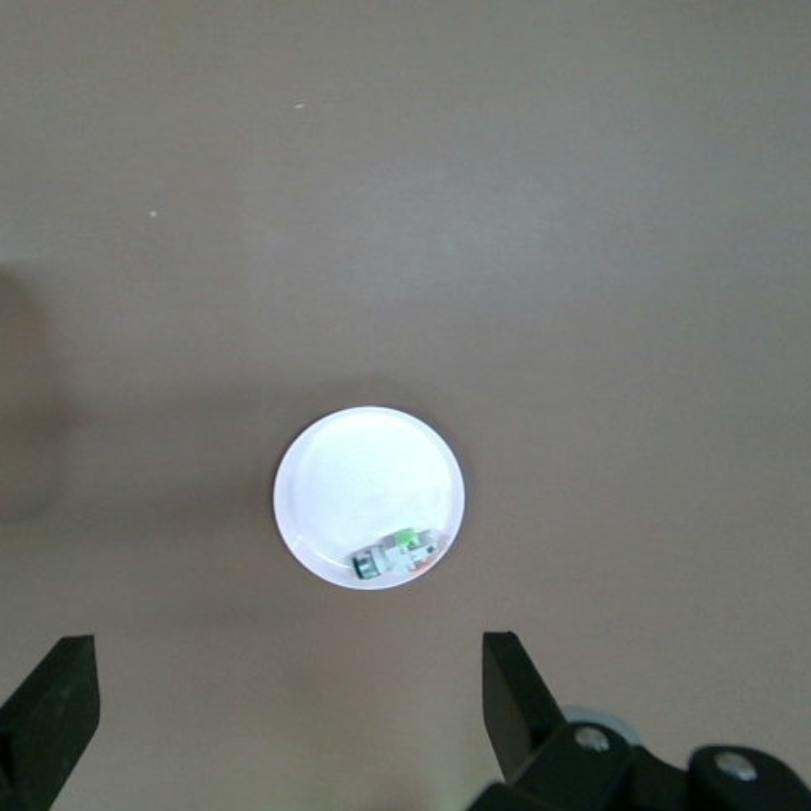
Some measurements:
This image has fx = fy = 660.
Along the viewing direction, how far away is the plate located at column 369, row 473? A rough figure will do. The camera is 64 cm from the plate located at column 369, row 473.
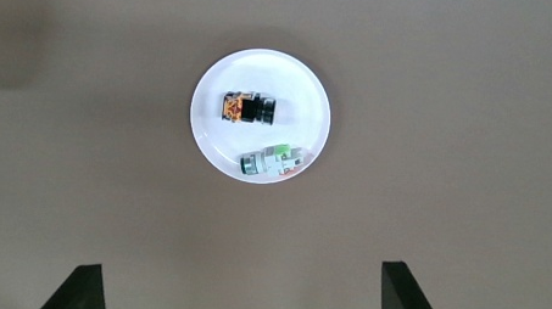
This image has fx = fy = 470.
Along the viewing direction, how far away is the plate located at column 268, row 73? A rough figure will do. The camera is 62 cm from the plate located at column 268, row 73.
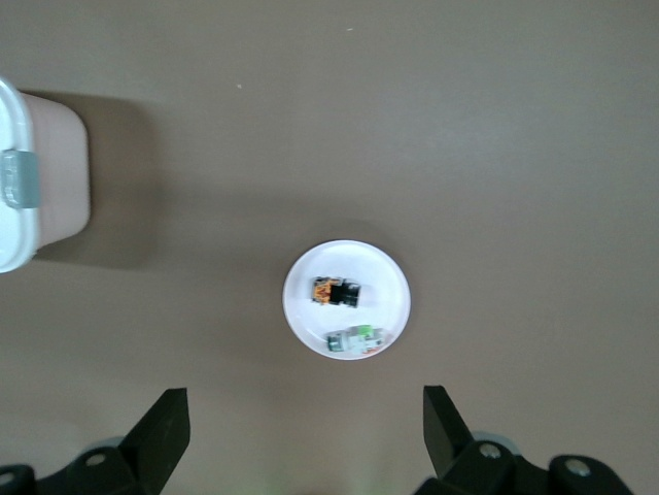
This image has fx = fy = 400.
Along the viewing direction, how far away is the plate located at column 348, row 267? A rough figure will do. The camera is 58 cm from the plate located at column 348, row 267.
